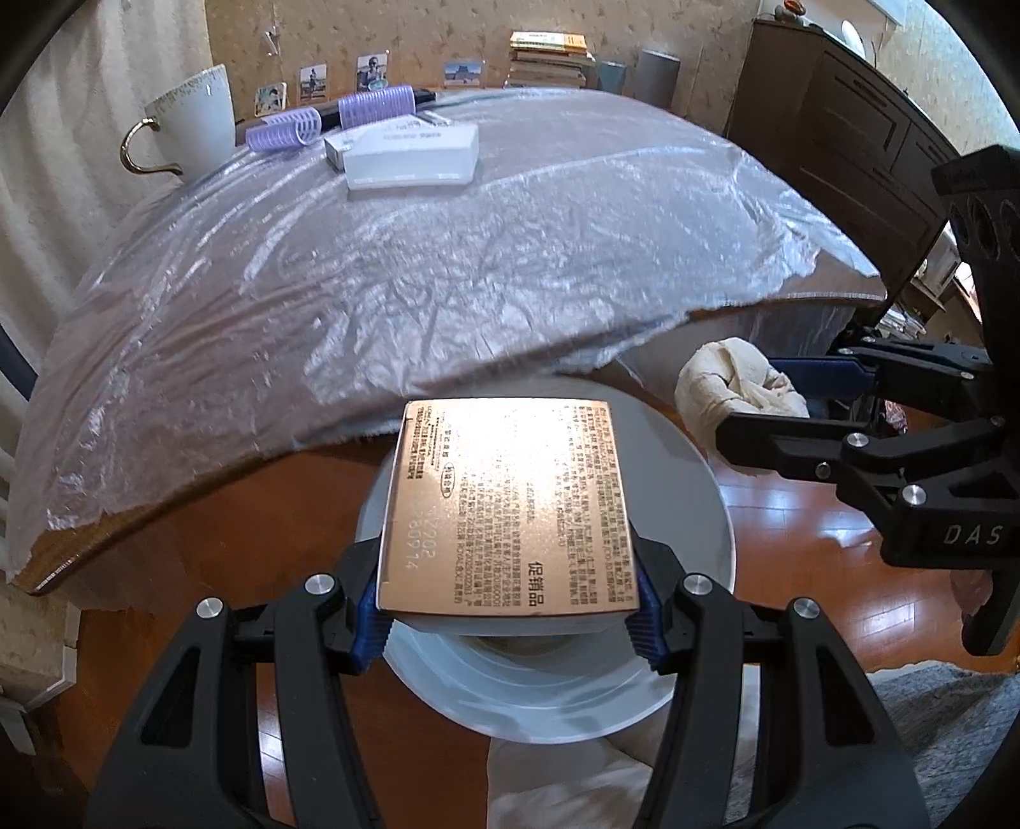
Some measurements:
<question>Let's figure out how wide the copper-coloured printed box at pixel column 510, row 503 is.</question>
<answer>2.1in</answer>
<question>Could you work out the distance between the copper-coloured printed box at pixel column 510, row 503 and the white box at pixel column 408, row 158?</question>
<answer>8.0in</answer>
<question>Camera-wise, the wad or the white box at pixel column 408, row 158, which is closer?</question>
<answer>the wad</answer>
